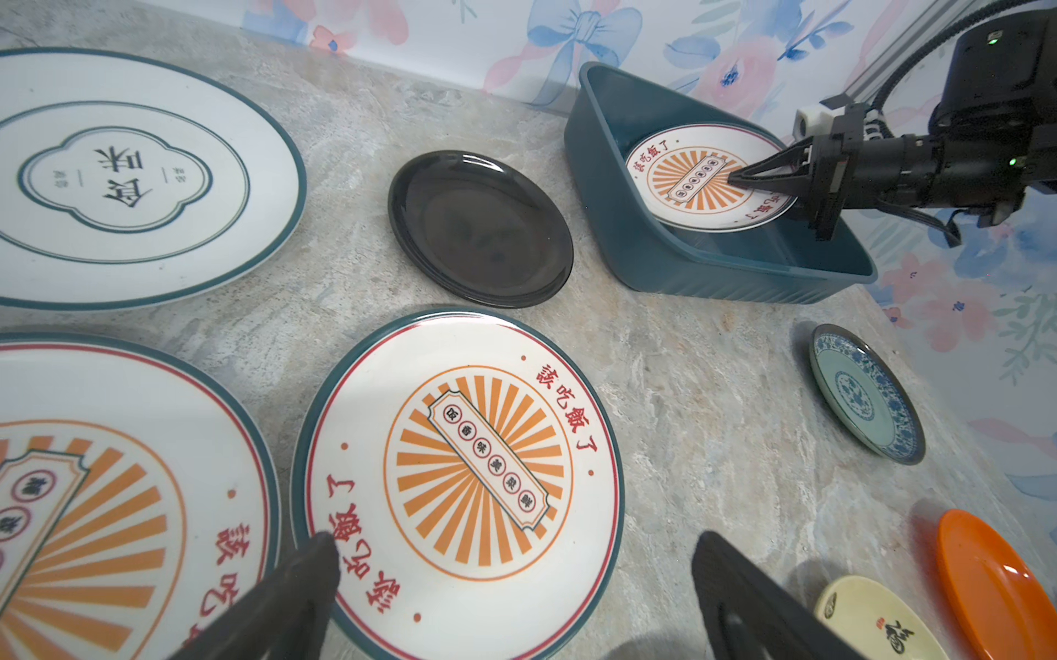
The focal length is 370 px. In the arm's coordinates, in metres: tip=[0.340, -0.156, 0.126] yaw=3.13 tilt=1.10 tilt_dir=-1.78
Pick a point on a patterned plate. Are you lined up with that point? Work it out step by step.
Patterned plate: at (457, 459)
Going straight down, the gripper lands at: (438, 572)
Offset right in the picture ≈ 0.004 m
Offset up in the picture ≈ 0.052 m
Picture right, in the arm's axes = (cos(yaw), sin(yaw)) = (cos(3.13), sin(3.13)) = (-1.000, 0.012)
Picture up, in the arm's axes = (-sin(yaw), cos(yaw)) = (-0.012, -1.000)
Move = offset right · picture right + offset up · picture up = 0.004 · (-1.000, 0.012) + 0.052 · (-0.012, -1.000) = (-0.005, -0.052) m
New position = tip + move = (0.340, -0.156) + (-0.005, -0.052) = (0.335, -0.208) m
Distance to move = √((-0.005)² + (-0.052)²) = 0.052 m
Lined up (within 0.02 m)? 0.052 ≥ 0.02, so no
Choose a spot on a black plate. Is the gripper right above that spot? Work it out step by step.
Black plate: at (482, 230)
Going straight down, the gripper lands at: (438, 572)
Offset right in the picture ≈ 0.007 m
Offset up in the picture ≈ 0.225 m
Picture right, in the arm's axes = (cos(yaw), sin(yaw)) = (cos(3.13), sin(3.13)) = (-1.000, 0.012)
Picture up, in the arm's axes = (-sin(yaw), cos(yaw)) = (-0.012, -1.000)
Move = offset right · picture right + offset up · picture up = 0.007 · (-1.000, 0.012) + 0.225 · (-0.012, -1.000) = (-0.010, -0.225) m
New position = tip + move = (0.340, -0.156) + (-0.010, -0.225) = (0.330, -0.381) m
Distance to move = √((-0.010)² + (-0.225)²) = 0.225 m
Lined up (within 0.02 m)? 0.225 ≥ 0.02, so no
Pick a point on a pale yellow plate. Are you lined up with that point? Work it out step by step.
Pale yellow plate: at (860, 610)
Going straight down, the gripper lands at: (438, 572)
Offset right in the picture ≈ 0.316 m
Offset up in the picture ≈ -0.017 m
Picture right, in the arm's axes = (cos(yaw), sin(yaw)) = (cos(3.13), sin(3.13)) = (-1.000, 0.012)
Picture up, in the arm's axes = (-sin(yaw), cos(yaw)) = (-0.012, -1.000)
Move = offset right · picture right + offset up · picture up = 0.316 · (-1.000, 0.012) + (-0.017) · (-0.012, -1.000) = (-0.316, 0.021) m
New position = tip + move = (0.340, -0.156) + (-0.316, 0.021) = (0.024, -0.135) m
Distance to move = √((-0.316)² + 0.021²) = 0.317 m
Lined up (within 0.02 m)? 0.317 ≥ 0.02, so no
